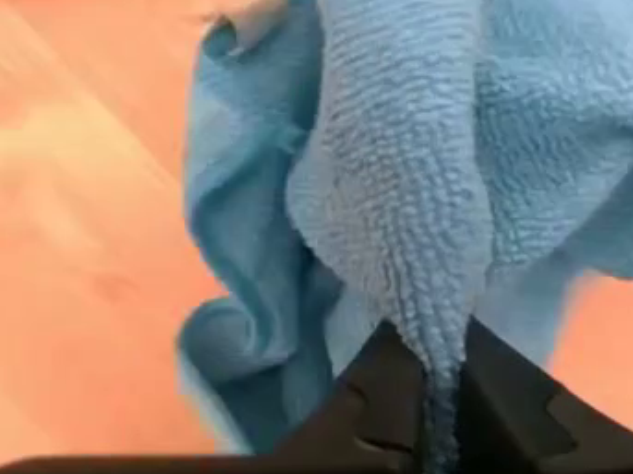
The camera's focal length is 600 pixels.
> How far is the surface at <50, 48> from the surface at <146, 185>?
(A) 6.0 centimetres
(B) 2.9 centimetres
(A) 6.0 centimetres
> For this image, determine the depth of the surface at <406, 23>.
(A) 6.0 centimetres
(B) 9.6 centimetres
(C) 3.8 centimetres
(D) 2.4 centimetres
(B) 9.6 centimetres
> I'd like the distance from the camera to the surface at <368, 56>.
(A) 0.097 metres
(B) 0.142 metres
(A) 0.097 metres
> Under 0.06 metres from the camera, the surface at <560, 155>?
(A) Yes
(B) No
(B) No
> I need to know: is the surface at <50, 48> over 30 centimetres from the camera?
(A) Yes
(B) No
(B) No
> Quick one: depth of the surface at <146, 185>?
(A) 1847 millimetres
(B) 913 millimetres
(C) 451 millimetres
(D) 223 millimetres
(D) 223 millimetres
